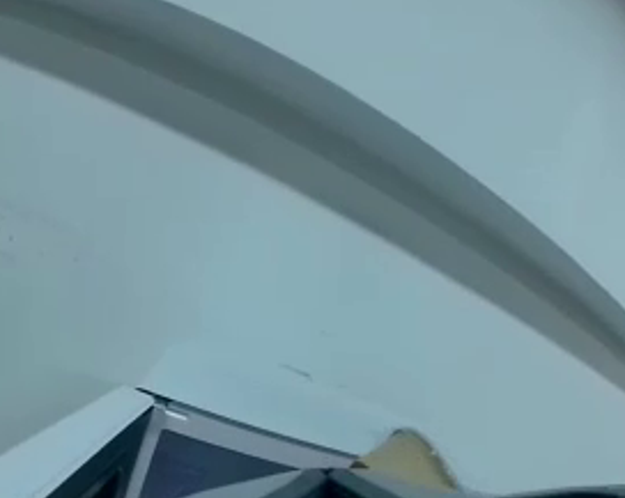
The camera sees pixel column 557, row 315 at a depth of 92.2 cm.
Seen from the camera, pixel column 129, row 285 lies further off than the door at pixel column 26, row 492 by about 54.0 cm.
In this image, the depth of pixel column 423, row 359 is roughly 78.3 cm.
The camera sees pixel column 577, row 478 at a depth of 92.2 cm.
The depth at pixel column 571, row 223 is 73.2 cm.
The distance from the camera to pixel column 559, row 95 comes out to 75.9 cm.
Seen from the camera, pixel column 274, row 187 lies at a depth of 73.3 cm.
